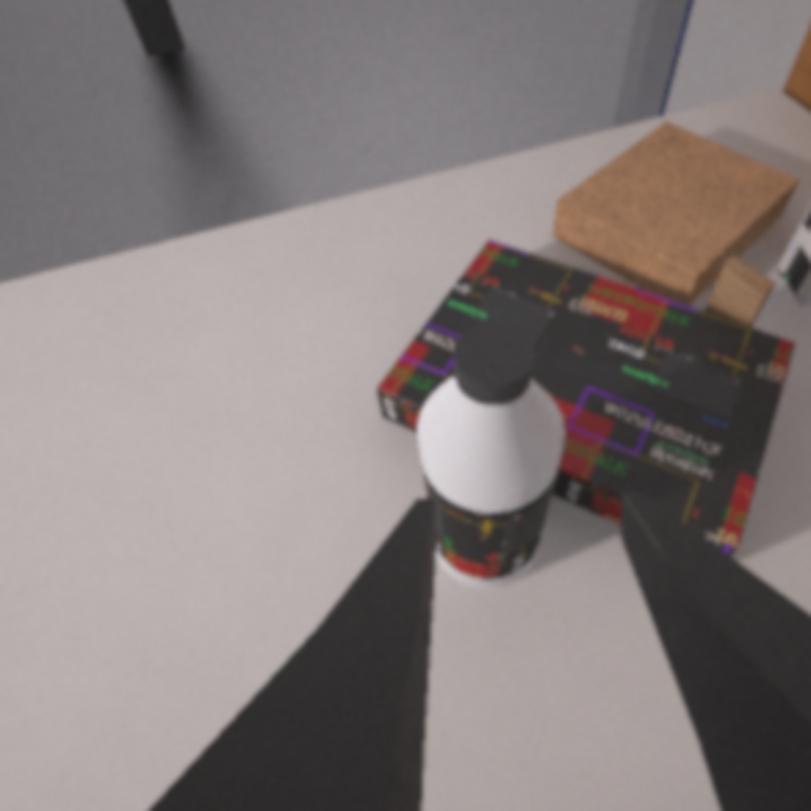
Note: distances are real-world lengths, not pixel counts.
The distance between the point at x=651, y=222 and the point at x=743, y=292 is 0.098 m.
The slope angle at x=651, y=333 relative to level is 0°.
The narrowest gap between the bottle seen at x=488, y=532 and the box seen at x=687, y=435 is 0.010 m.
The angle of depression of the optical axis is 55°.
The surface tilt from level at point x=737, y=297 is 90°.
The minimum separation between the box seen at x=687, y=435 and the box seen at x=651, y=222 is 0.026 m.
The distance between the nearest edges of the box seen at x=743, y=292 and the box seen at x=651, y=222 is 0.016 m.
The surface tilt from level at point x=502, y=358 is 0°.
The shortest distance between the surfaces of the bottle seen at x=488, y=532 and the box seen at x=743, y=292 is 0.195 m.
